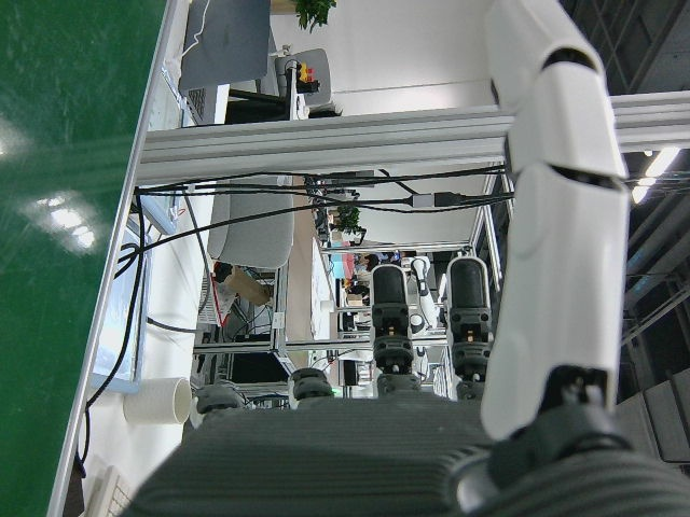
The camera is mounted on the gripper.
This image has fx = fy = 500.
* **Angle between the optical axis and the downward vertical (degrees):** 89°
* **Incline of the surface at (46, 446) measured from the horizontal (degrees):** 0°
